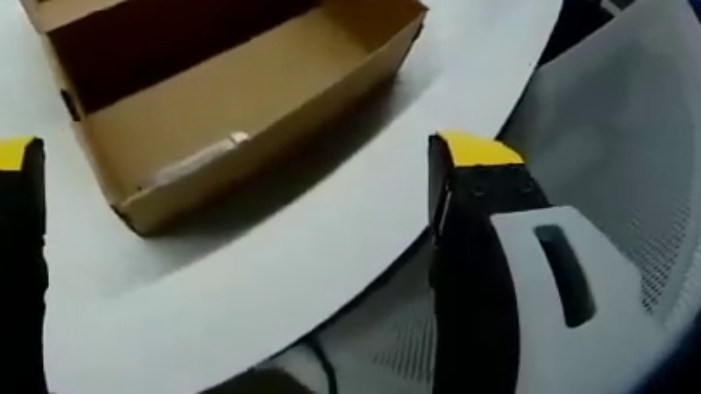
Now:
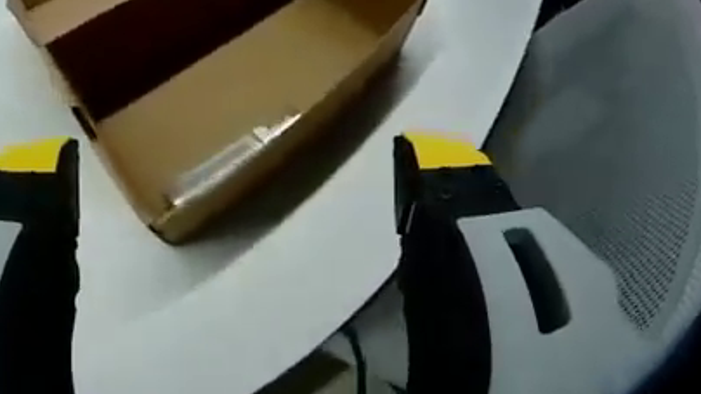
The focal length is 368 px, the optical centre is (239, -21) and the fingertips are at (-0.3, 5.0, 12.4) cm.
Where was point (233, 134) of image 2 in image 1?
[215, 136]
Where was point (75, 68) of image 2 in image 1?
[72, 58]
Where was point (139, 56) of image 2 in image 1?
[136, 54]
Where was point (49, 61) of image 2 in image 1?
[49, 48]
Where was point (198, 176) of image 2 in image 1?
[173, 172]
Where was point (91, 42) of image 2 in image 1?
[92, 35]
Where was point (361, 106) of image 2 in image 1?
[350, 123]
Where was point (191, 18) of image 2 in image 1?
[190, 23]
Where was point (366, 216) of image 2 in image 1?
[348, 224]
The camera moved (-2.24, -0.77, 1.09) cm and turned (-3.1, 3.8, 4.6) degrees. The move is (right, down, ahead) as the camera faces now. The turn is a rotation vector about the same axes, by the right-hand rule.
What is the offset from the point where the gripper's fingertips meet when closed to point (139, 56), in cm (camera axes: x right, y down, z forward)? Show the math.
Same point in image 1: (136, 54)
Lens distortion: small
With the camera's turn undone = (136, 54) rotated by (3.1, -3.8, -4.6) degrees = (116, 44)
Shift in x = 116 - 139 = -23 px
Pixels from centre = 116 - 239 = -123 px
Depth = (focal length · move right - pixels from centre · move ahead) / shift = (368 · (-2.24) - (-123) · 1.09) / (-23) = (-824.32 - (-134.07)) / (-23) = -690.25 / (-23) = 30.0 cm
Right of the camera ≈ -8.5 cm
Down from the camera ≈ 6.6 cm
From the fingertips = (right, down, depth) - fingertips = (-8.5, 6.6, 30.0) - (-0.3, 5.0, 12.4) = (-8.2, 1.6, 17.6) cm
Between the fingers? no
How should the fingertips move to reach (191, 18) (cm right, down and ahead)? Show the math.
Same point in image 1: (190, 23)
Lens distortion: small
With the camera's turn undone = (190, 23) rotated by (3.1, -3.8, -4.6) degrees = (168, 8)
Shift in x = 168 - 191 = -23 px
Pixels from centre = 168 - 239 = -71 px
Depth = (focal length · move right - pixels from centre · move ahead) / shift = (368 · (-2.24) - (-71) · 1.09) / (-23) = (-824.32 - (-77.39)) / (-23) = -746.93 / (-23) = 32.5 cm
Right of the camera = (x - centre x) · depth / focal length = (191 - 239) · 32.5 / 368 = -4.2 cm
Down from the camera = (y - centre y) · depth / focal length = (18 - (-21)) · 32.5 / 368 = 3.4 cm
From the fingertips = (right, down, depth) - fingertips = (-4.2, 3.4, 32.5) - (-0.3, 5.0, 12.4) = (-3.9, -1.6, 20.1) cm
Between the fingers? no
